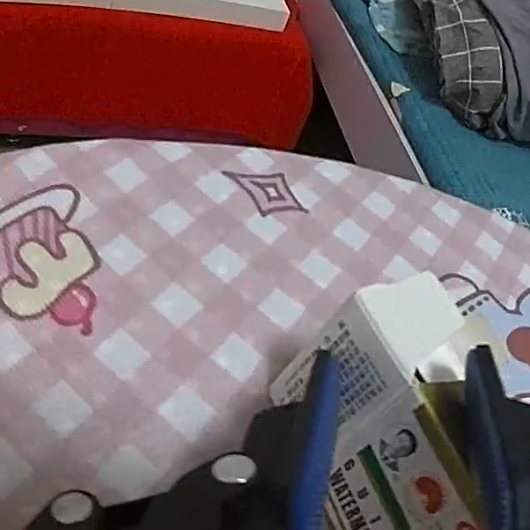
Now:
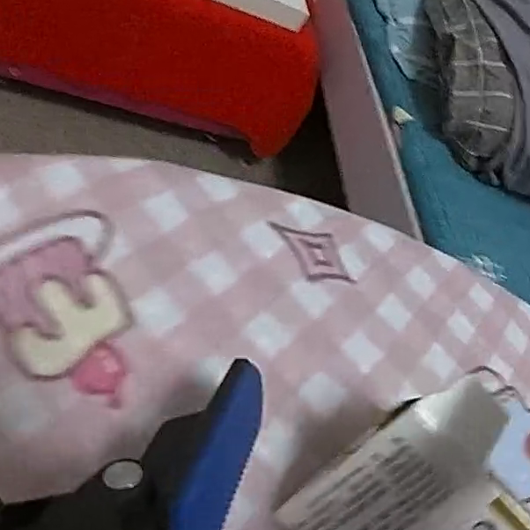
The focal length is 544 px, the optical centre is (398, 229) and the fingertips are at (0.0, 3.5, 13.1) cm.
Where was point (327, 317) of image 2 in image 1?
[282, 243]
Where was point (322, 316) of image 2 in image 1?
[277, 242]
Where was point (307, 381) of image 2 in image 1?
[265, 298]
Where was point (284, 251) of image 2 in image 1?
[238, 193]
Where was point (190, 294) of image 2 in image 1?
[150, 238]
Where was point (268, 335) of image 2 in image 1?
[225, 264]
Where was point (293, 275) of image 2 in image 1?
[247, 211]
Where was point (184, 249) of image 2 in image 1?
[144, 203]
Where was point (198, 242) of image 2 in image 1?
[156, 196]
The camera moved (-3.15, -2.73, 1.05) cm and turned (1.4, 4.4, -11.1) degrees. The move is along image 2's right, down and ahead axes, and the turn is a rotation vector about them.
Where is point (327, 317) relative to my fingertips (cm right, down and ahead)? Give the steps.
Match in image 1: (282, 243)
Lens distortion: small
Corrected for the turn = (282, 243) rotated by (-1.4, -4.4, 11.1) degrees = (236, 229)
Disparity in x = 236 − 327 = -91 px
Pixels from centre = 236 − 398 = -162 px
Depth = (focal length × move right − pixels from centre × move ahead) ÷ disparity = (544 × (-3.15) − (-162) × 1.05) ÷ (-91) = (-1713.6 − (-170.1)) ÷ (-91) = -1543.5 ÷ (-91) = 17.0 cm
Right of the camera = (x − centre x) × depth ÷ focal length = (327 − 398) × 17.0 ÷ 544 = -2.2 cm
Down from the camera = (y − centre y) × depth ÷ focal length = (317 − 229) × 17.0 ÷ 544 = 2.8 cm
Offset = (right, down, depth) − fingertips = (-2.2, 2.8, 17.0) − (0.0, 3.5, 13.1) = (-2.2, -0.7, 3.9) cm
Between the fingers? no
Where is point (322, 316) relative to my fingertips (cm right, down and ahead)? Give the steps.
Match in image 1: (277, 242)
Lens distortion: small
Corrected for the turn = (277, 242) rotated by (-1.4, -4.4, 11.1) degrees = (231, 228)
Disparity in x = 231 − 322 = -91 px
Pixels from centre = 231 − 398 = -167 px
Depth = (focal length × move right − pixels from centre × move ahead) ÷ disparity = (544 × (-3.15) − (-167) × 1.05) ÷ (-91) = (-1713.6 − (-175.35)) ÷ (-91) = -1538.25 ÷ (-91) = 16.9 cm
Right of the camera = (x − centre x) × depth ÷ focal length = (322 − 398) × 16.9 ÷ 544 = -2.4 cm
Down from the camera = (y − centre y) × depth ÷ focal length = (316 − 229) × 16.9 ÷ 544 = 2.7 cm
Offset = (right, down, depth) − fingertips = (-2.4, 2.7, 16.9) − (0.0, 3.5, 13.1) = (-2.4, -0.8, 3.8) cm
Between the fingers? no
